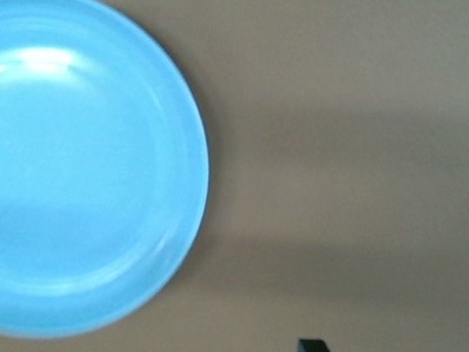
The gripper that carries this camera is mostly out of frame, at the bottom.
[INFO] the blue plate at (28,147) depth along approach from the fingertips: 15.3 centimeters.
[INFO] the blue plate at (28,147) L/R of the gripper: Left.
